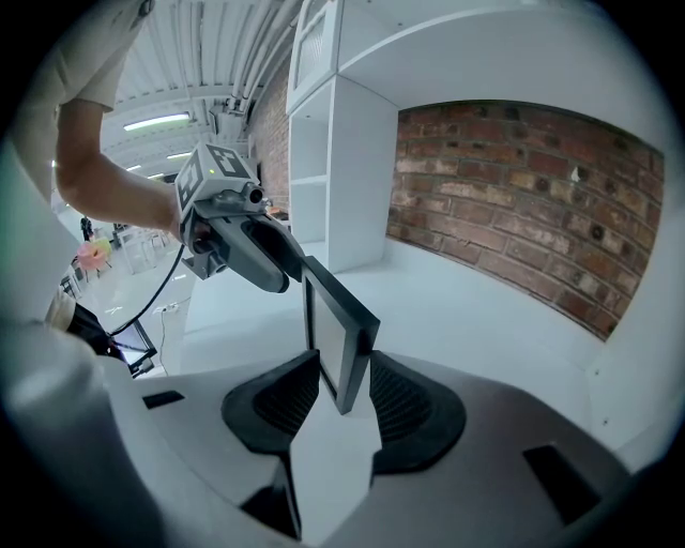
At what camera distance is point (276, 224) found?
217 mm

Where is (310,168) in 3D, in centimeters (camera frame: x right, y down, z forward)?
(-13.2, -39.7, 56.6)

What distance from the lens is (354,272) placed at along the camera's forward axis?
19.26 inches

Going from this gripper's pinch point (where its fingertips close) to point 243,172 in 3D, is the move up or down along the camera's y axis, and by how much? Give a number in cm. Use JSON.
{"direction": "up", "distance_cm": 18.1}

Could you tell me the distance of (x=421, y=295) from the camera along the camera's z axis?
1.281 ft

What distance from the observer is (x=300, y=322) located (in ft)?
0.973

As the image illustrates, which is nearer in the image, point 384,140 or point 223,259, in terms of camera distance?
point 223,259

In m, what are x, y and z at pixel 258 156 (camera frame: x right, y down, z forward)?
(-1.364, -1.795, 2.081)

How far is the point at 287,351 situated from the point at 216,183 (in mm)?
251

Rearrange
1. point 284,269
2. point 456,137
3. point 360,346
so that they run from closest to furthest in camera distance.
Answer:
point 360,346 → point 284,269 → point 456,137

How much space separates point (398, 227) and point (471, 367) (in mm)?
512

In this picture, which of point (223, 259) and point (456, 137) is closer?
point (223, 259)

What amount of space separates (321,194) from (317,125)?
271 mm

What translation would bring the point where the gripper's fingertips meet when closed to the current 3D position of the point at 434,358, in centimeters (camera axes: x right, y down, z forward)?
(15.8, 9.6, 13.0)

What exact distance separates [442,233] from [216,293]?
67.8 centimetres

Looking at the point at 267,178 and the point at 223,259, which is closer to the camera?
the point at 223,259

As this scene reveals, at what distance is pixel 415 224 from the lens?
0.540m

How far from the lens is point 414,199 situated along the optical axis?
518 mm

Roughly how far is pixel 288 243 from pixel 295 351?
170 millimetres

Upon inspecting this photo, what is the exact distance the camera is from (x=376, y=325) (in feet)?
0.310

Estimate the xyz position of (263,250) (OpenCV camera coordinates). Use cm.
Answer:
(-8.5, -2.1, 16.0)

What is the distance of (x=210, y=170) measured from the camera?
123 mm

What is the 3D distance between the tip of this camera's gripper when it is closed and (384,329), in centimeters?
21.7

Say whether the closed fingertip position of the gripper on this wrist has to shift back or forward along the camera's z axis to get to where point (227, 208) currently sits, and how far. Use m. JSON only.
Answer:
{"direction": "forward", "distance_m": 0.050}

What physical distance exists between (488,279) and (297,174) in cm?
69.7

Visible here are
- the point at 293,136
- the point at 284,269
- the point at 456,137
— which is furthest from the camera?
the point at 293,136

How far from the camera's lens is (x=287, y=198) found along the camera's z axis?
1.488 meters
